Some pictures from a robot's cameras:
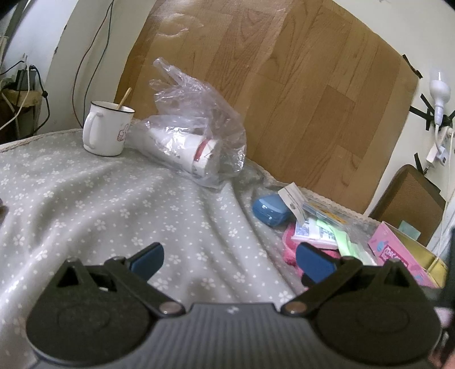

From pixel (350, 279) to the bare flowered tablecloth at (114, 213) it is 21 centimetres.
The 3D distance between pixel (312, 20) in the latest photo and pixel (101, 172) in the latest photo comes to 53 centimetres.
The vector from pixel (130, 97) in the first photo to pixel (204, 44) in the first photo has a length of 23 centimetres.
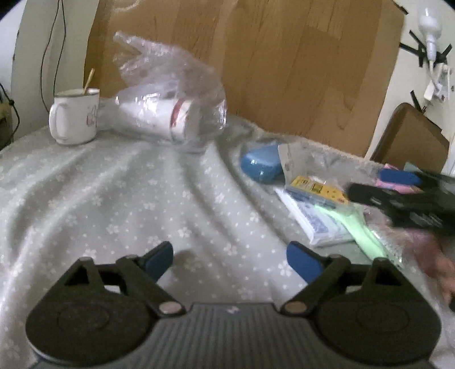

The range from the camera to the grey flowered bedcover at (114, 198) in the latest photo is 19 centimetres.
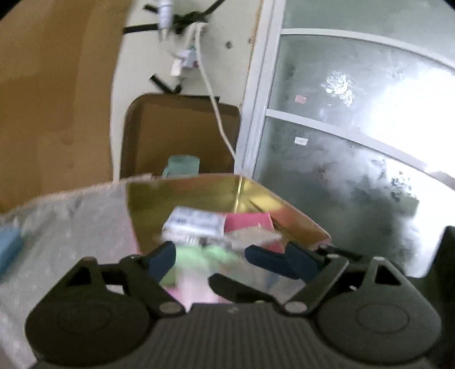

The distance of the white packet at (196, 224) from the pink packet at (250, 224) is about 13 centimetres.
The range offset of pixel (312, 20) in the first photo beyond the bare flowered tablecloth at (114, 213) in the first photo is 15 centimetres.
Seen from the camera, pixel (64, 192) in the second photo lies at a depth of 17 centimetres.
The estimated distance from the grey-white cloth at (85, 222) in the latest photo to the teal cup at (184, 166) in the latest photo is 26 centimetres.
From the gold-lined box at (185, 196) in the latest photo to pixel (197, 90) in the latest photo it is 28 centimetres.
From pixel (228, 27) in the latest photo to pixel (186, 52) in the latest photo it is 22 centimetres.
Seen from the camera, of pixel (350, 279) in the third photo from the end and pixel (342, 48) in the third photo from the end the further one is pixel (342, 48) in the third photo from the end.
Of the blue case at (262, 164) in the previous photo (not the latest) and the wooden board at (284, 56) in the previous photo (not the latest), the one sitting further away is the wooden board.
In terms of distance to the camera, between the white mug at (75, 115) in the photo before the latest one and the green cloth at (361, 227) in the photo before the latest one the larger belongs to the white mug.
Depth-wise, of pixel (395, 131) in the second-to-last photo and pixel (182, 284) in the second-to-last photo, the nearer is pixel (182, 284) in the second-to-last photo.
